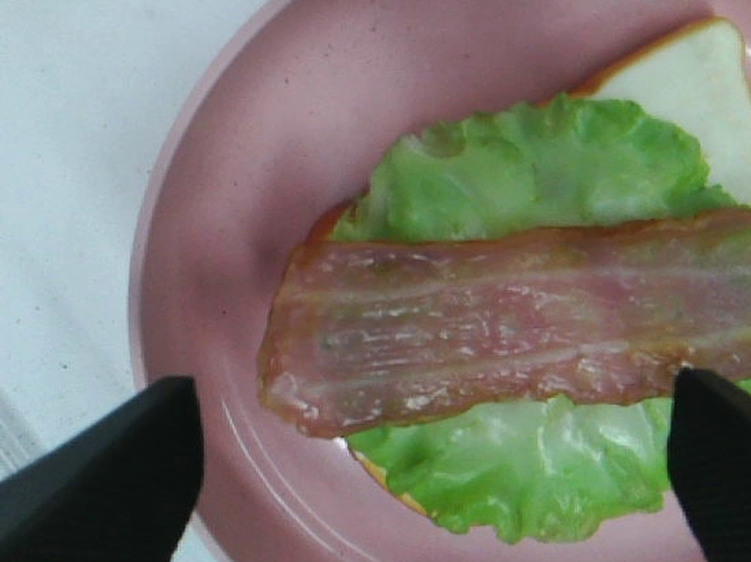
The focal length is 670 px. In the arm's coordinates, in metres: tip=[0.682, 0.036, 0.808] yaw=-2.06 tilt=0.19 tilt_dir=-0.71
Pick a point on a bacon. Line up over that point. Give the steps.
Bacon: pixel (387, 334)
Spot straight below the gripper: (426, 360)
Gap right in the picture ≈ -0.009 m
Gap up in the picture ≈ 0.006 m
Picture right, in the arm's axes = (cos(yaw), sin(yaw)) = (cos(-2.06), sin(-2.06)) = (-0.470, -0.883)
Picture up, in the arm's axes = (-sin(yaw), cos(yaw)) = (0.883, -0.470)
Move = gap right × picture right + gap up × picture up = -0.009 × (-0.470, -0.883) + 0.006 × (0.883, -0.470) = (0.010, 0.005) m
New position = tip + move = (0.682, 0.036) + (0.010, 0.005) = (0.692, 0.041) m
Length of the move = √(0.010² + 0.005²) = 0.011 m
Lined up to begin with (within 0.02 m)? 0.011 < 0.02, so yes
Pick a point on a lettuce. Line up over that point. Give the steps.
Lettuce: pixel (539, 471)
Spot straight below the gripper: (426, 360)
Gap right in the picture ≈ 0.031 m
Gap up in the picture ≈ -0.035 m
Picture right, in the arm's axes = (cos(yaw), sin(yaw)) = (cos(-2.06), sin(-2.06)) = (-0.470, -0.883)
Picture up, in the arm's axes = (-sin(yaw), cos(yaw)) = (0.883, -0.470)
Move = gap right × picture right + gap up × picture up = 0.031 × (-0.470, -0.883) + (-0.035) × (0.883, -0.470) = (-0.045, -0.011) m
New position = tip + move = (0.682, 0.036) + (-0.045, -0.011) = (0.637, 0.025) m
Length of the move = √((-0.045)² + (-0.011)²) = 0.046 m
Lined up to begin with (within 0.02 m)? 0.046 ≥ 0.02, so no
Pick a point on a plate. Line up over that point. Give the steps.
Plate: pixel (393, 40)
Spot straight below the gripper: (426, 360)
Gap right in the picture ≈ -0.008 m
Gap up in the picture ≈ 0.074 m
Picture right, in the arm's axes = (cos(yaw), sin(yaw)) = (cos(-2.06), sin(-2.06)) = (-0.470, -0.883)
Picture up, in the arm's axes = (-sin(yaw), cos(yaw)) = (0.883, -0.470)
Move = gap right × picture right + gap up × picture up = -0.008 × (-0.470, -0.883) + 0.074 × (0.883, -0.470) = (0.069, -0.028) m
New position = tip + move = (0.682, 0.036) + (0.069, -0.028) = (0.751, 0.008) m
Length of the move = √(0.069² + (-0.028)²) = 0.074 m
Lined up to begin with (within 0.02 m)? 0.074 ≥ 0.02, so no
